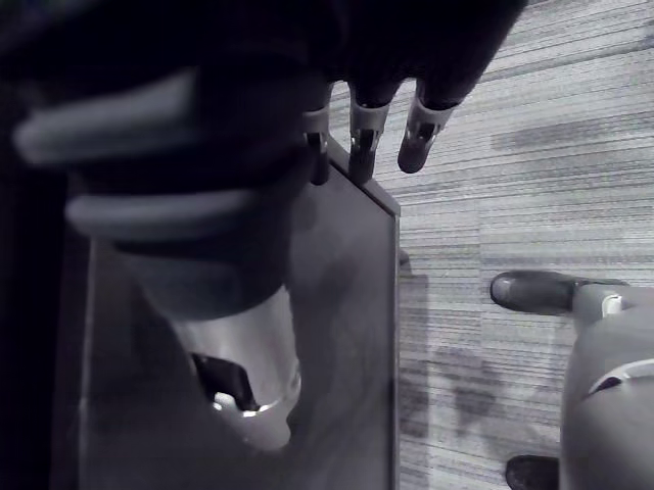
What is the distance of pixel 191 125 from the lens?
4.4 cm

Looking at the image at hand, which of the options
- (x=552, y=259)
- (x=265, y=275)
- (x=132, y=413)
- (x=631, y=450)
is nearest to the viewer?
(x=265, y=275)

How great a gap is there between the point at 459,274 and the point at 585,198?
0.221 metres

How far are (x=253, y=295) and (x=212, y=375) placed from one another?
0.020 meters

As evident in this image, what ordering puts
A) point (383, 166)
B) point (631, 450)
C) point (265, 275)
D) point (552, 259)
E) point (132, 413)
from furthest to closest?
1. point (383, 166)
2. point (552, 259)
3. point (631, 450)
4. point (132, 413)
5. point (265, 275)

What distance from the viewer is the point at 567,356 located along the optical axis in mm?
474

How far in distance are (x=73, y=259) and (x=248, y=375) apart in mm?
51

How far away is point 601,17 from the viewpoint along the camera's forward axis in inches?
19.85

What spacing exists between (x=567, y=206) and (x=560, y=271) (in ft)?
0.346

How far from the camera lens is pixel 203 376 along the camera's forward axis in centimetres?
6.4

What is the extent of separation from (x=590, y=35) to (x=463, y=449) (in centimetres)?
74.0

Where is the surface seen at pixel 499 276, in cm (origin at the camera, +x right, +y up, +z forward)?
(30.7, -3.3, 52.6)

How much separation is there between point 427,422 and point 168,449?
571 mm

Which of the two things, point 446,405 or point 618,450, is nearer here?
point 618,450

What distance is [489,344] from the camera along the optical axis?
1.714 ft

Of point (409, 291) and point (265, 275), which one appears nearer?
point (265, 275)

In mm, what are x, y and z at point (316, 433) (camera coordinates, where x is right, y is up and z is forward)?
(-2, -113, 197)

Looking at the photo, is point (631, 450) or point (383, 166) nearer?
point (631, 450)

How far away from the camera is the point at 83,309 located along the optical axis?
73 mm

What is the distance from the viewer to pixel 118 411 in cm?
7.9

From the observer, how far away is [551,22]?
0.538 meters

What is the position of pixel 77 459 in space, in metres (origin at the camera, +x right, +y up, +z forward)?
(-0.053, -0.045, 0.067)

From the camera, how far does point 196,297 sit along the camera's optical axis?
0.059m
